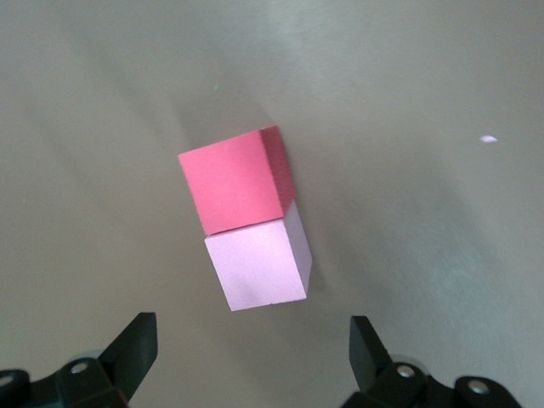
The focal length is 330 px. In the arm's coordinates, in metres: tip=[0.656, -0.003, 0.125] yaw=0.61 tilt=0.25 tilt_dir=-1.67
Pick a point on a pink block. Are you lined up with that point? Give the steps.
Pink block: at (259, 263)
Going straight down, the gripper lands at: (276, 269)
Gap right in the image ≈ -0.012 m
Gap up in the image ≈ 0.004 m
Image right, in the arm's axes = (cos(yaw), sin(yaw)) = (cos(0.61), sin(0.61)) = (0.820, 0.573)
Image up, in the arm's axes = (-sin(yaw), cos(yaw)) = (-0.573, 0.820)
Move = gap right × image right + gap up × image up = -0.012 × (0.820, 0.573) + 0.004 × (-0.573, 0.820) = (-0.012, -0.004) m
Goal = tip + move = (0.656, -0.003) + (-0.012, -0.004) = (0.644, -0.007) m
Length of the move = √((-0.012)² + (-0.004)²) = 0.013 m
Lined up (within 0.02 m)? 0.013 < 0.02, so yes
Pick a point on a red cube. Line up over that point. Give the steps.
Red cube: at (231, 180)
Going straight down, the gripper lands at: (276, 269)
Gap right in the image ≈ -0.030 m
Gap up in the image ≈ 0.062 m
Image right, in the arm's axes = (cos(yaw), sin(yaw)) = (cos(0.61), sin(0.61)) = (0.820, 0.573)
Image up, in the arm's axes = (-sin(yaw), cos(yaw)) = (-0.573, 0.820)
Move = gap right × image right + gap up × image up = -0.030 × (0.820, 0.573) + 0.062 × (-0.573, 0.820) = (-0.060, 0.034) m
Goal = tip + move = (0.656, -0.003) + (-0.060, 0.034) = (0.596, 0.031) m
Length of the move = √((-0.060)² + 0.034²) = 0.069 m
Lined up before the move (within 0.02 m)? 0.069 ≥ 0.02, so no
